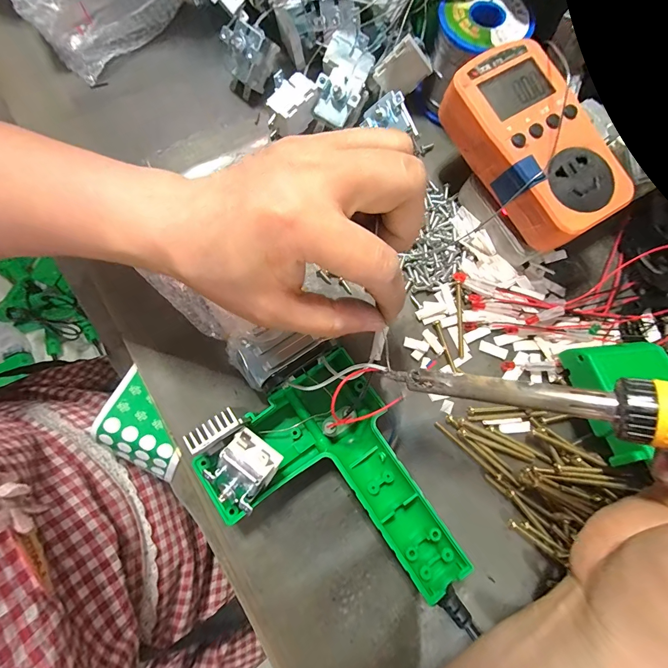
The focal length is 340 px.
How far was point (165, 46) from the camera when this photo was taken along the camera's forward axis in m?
0.30

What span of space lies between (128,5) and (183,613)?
0.49 meters

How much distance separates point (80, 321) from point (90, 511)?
3.002 ft

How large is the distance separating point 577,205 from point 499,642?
0.24 metres

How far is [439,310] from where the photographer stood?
0.26m

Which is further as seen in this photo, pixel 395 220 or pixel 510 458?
pixel 510 458

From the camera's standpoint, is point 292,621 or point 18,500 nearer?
point 18,500

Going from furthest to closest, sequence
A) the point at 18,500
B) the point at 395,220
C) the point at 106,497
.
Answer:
1. the point at 106,497
2. the point at 18,500
3. the point at 395,220

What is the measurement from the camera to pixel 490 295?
0.832ft

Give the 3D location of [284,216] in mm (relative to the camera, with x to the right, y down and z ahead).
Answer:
(-18, -42, 123)

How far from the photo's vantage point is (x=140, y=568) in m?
0.25

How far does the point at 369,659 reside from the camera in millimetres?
216

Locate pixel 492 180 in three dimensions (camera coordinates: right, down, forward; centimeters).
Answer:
(10.6, -10.3, 23.1)

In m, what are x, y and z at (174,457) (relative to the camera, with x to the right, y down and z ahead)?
(-0.110, 0.086, 0.239)

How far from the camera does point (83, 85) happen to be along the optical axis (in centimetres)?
28.3

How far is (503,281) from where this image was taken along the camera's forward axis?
256mm

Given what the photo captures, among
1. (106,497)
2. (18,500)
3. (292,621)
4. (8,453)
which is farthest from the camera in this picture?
(106,497)

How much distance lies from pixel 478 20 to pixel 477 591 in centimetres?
38.3

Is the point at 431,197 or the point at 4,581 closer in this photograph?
the point at 4,581

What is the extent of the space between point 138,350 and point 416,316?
20.0cm

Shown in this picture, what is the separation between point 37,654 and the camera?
0.14 meters

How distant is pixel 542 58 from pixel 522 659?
324 millimetres

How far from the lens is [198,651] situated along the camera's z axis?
0.30 m
